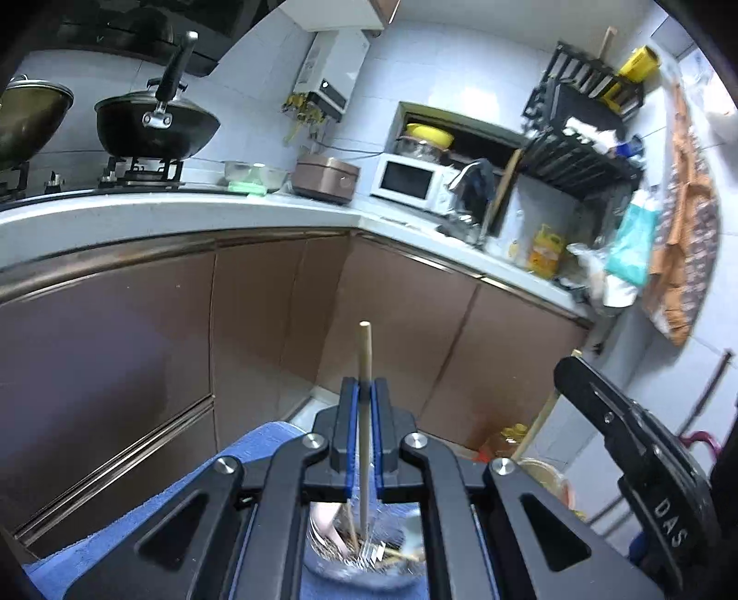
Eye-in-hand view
Operator: what is distance of point (516, 357) to the camera
Robot: 856 millimeters
Operator: How far back from the lens is point (324, 261)?
Robot: 812 millimeters
Operator: What's the range from the camera to point (206, 489)?
Robot: 53 millimeters
Operator: What's the z-distance of point (472, 119) from the camera?
Robot: 1161 millimeters
